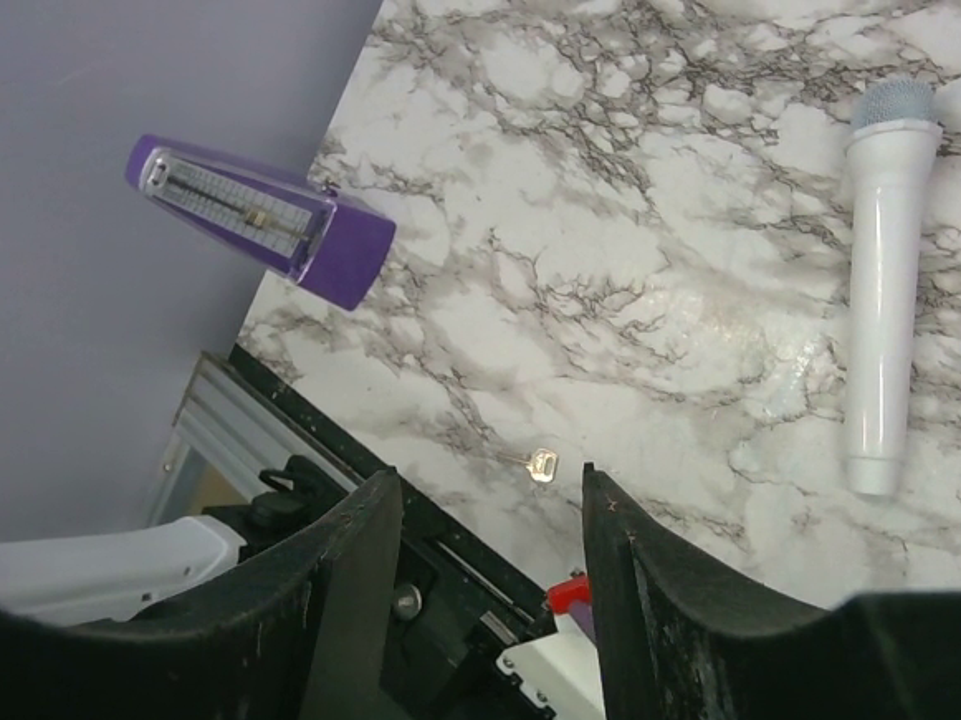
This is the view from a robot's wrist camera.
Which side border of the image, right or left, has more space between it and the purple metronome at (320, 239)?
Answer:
Right
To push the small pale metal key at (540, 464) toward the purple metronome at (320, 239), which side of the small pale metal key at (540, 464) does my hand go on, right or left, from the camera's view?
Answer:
Right
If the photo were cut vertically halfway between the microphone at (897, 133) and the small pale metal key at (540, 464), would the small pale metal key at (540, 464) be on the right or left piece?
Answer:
Left
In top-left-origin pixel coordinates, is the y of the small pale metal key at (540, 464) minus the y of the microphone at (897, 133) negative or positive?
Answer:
Positive
